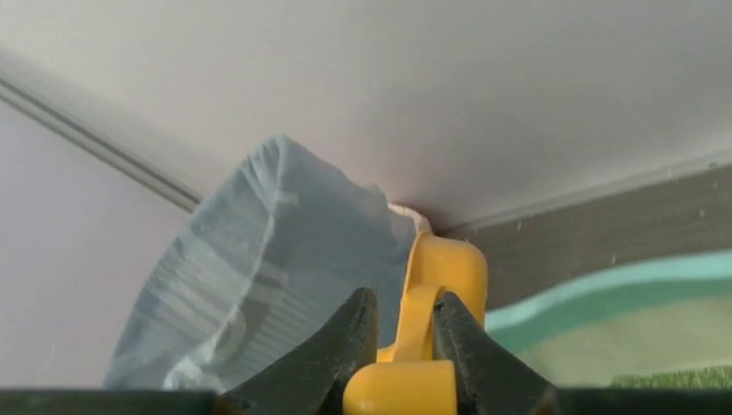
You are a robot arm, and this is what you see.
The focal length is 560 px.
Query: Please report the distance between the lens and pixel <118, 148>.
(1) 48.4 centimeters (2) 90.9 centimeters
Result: (2)
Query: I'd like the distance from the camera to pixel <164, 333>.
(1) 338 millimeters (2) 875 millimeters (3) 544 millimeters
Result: (3)
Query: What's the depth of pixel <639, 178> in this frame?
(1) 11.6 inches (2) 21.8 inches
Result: (2)
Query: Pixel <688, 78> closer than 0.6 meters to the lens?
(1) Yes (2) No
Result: (1)
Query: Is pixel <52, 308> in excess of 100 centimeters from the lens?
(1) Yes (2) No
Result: (2)
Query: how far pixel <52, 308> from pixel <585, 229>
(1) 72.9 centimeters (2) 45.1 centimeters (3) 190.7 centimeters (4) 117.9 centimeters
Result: (1)
